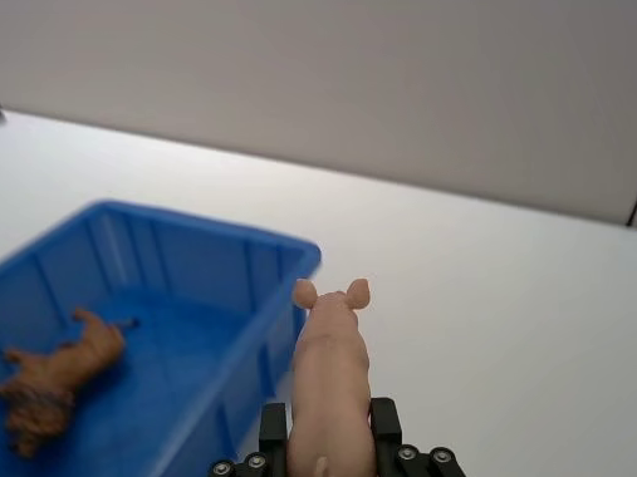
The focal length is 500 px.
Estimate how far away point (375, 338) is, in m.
0.348
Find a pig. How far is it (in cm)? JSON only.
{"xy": [332, 447], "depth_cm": 15.1}
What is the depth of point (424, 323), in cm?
35.9
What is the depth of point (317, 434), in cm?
15.4
